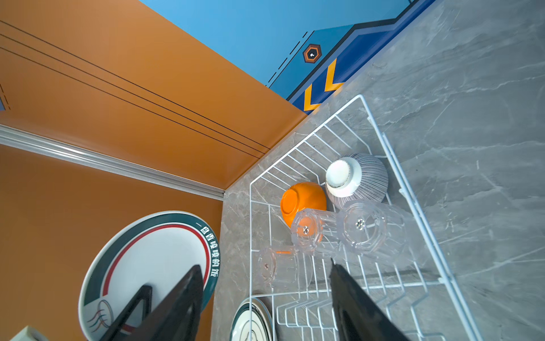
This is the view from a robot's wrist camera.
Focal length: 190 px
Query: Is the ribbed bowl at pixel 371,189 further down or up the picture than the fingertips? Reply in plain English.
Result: In the picture, the ribbed bowl at pixel 371,189 appears further up.
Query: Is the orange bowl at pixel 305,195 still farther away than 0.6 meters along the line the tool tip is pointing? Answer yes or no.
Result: No
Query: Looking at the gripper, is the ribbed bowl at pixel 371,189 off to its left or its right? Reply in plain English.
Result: For the ribbed bowl at pixel 371,189, it's right.
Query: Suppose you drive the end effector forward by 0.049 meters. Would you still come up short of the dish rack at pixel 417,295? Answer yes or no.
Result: Yes
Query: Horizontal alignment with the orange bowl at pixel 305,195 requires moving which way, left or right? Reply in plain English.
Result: Going by the photo, right.
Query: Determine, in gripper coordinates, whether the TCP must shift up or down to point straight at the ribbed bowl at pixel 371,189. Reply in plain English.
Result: To aim directly at the ribbed bowl at pixel 371,189, the end effector must shift, in its own frame, down.
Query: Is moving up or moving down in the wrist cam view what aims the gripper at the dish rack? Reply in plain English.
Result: That's a move down.
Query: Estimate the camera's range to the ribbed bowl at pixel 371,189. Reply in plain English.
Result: It's 0.304 meters away.
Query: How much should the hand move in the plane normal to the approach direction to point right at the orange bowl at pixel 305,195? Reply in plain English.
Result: Move the gripper 0.086 meters to the right and 0.145 meters down.
